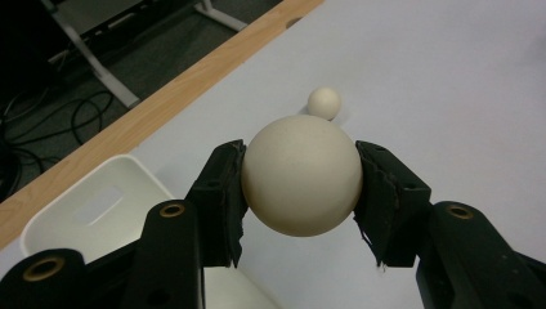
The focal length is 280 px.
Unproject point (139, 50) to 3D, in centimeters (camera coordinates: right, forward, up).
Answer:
(-82.6, 172.2, 64.6)

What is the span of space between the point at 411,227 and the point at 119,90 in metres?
1.668

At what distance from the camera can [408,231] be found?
0.242 feet

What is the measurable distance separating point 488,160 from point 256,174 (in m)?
0.305

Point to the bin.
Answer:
[90, 207]

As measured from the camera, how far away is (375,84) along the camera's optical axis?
1.221ft

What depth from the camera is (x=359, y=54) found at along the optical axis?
41.1cm

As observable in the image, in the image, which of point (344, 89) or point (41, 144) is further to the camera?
point (41, 144)

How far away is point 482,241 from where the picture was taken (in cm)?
5.9

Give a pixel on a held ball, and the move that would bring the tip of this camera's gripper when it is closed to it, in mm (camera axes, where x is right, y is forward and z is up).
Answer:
(303, 175), offset (-1, -35, 2)

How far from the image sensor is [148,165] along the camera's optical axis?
1.148 ft

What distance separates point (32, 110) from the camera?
1.535 meters

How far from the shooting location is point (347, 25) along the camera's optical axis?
1.503 feet

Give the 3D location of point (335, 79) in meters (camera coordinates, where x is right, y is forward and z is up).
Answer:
(0.087, 0.389, 0.106)

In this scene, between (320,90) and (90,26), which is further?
(90,26)

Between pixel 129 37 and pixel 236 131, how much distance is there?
1.871 m

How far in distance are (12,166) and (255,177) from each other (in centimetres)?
173.9

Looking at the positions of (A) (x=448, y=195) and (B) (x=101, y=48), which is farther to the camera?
(B) (x=101, y=48)

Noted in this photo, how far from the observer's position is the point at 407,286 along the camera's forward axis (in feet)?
0.764
